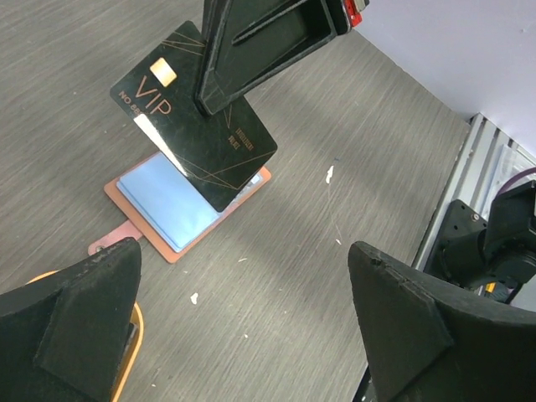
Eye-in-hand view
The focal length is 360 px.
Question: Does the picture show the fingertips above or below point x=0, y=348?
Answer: above

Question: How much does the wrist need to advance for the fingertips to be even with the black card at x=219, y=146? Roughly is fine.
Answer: approx. 6cm

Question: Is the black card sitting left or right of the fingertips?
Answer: left

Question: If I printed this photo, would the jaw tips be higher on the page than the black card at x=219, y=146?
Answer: no

